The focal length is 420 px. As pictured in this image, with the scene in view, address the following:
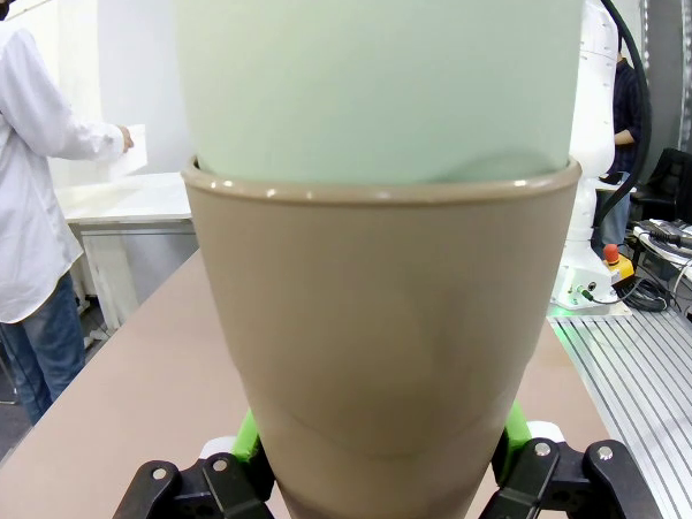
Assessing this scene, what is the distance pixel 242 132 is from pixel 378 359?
40 mm

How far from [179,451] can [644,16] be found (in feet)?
15.356

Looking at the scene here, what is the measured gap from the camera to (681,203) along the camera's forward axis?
6.756 feet

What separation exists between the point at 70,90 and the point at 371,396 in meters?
2.231

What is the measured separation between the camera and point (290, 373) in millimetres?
69

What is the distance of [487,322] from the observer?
0.207 ft

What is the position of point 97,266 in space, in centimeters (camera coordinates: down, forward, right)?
(3.2, 205.9, -139.3)

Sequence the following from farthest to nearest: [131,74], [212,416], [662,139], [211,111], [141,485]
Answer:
[662,139] > [131,74] > [212,416] > [141,485] > [211,111]

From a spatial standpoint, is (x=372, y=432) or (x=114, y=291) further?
(x=114, y=291)

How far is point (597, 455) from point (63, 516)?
383mm

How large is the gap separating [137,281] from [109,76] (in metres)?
1.158

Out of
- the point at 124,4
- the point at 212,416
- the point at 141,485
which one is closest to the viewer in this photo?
the point at 141,485

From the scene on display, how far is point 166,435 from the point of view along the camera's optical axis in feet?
1.161

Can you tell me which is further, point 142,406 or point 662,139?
point 662,139

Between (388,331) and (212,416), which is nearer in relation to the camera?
(388,331)

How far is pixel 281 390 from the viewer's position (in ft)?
0.241

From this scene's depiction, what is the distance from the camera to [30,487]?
26.5 cm

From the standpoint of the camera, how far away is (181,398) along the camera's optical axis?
405 millimetres

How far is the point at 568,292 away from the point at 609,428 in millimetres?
383

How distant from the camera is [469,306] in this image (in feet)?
0.197

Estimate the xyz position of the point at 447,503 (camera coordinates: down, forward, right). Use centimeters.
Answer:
(6.3, 9.3, 2.6)

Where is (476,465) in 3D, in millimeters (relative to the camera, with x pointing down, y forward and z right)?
(50, 90, 32)

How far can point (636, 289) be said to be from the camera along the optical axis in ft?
2.891
